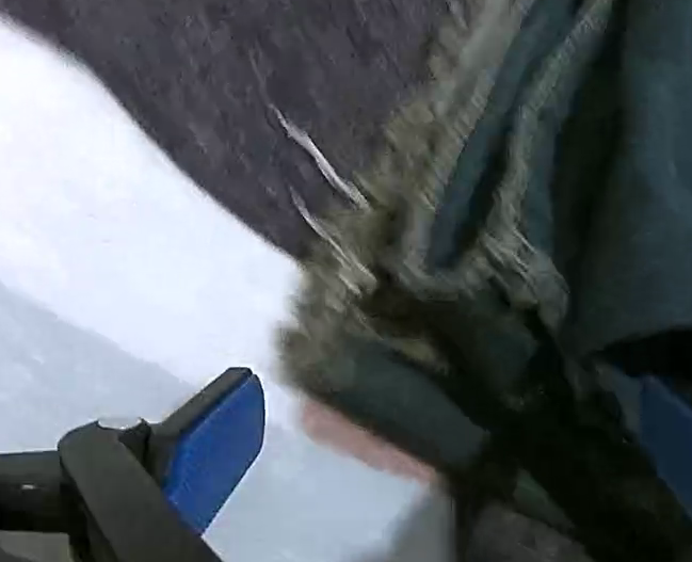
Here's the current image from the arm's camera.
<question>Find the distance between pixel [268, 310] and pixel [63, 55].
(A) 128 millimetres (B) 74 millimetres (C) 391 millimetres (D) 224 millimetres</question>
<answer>(B) 74 millimetres</answer>
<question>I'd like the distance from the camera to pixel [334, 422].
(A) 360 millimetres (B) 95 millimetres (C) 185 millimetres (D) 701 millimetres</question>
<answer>(C) 185 millimetres</answer>
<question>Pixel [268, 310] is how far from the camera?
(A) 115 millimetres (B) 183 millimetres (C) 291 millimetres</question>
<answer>(B) 183 millimetres</answer>
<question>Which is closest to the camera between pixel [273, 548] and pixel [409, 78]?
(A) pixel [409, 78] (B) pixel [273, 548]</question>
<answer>(B) pixel [273, 548]</answer>
